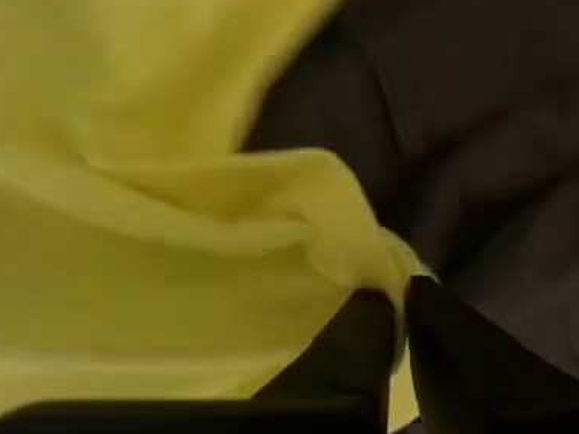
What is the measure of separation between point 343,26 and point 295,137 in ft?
0.099

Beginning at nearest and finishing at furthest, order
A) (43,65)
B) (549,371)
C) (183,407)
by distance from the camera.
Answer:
(183,407)
(549,371)
(43,65)

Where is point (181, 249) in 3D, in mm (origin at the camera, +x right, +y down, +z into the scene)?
(-25, 8, 124)

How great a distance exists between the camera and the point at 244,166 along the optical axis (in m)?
0.114

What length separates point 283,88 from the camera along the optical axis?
12.4cm

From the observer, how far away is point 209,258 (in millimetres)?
124

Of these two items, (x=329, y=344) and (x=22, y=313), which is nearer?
(x=329, y=344)

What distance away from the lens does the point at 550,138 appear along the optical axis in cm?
13.2

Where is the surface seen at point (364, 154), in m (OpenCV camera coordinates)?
(0.020, -0.017, 0.131)

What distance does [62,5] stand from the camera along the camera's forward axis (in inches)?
4.31

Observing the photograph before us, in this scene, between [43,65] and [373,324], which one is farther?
[43,65]

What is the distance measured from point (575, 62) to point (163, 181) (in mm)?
115

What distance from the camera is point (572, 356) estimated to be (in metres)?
0.160

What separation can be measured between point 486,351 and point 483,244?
79 millimetres

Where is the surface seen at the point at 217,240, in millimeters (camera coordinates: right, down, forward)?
(-16, 5, 121)

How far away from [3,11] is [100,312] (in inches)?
2.75

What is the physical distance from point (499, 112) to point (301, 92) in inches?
2.20

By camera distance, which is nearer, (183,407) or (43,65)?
(183,407)

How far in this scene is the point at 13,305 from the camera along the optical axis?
13.0 centimetres

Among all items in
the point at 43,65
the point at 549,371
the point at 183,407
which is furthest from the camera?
the point at 43,65

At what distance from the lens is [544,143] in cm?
13.2

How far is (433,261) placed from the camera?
5.50 inches
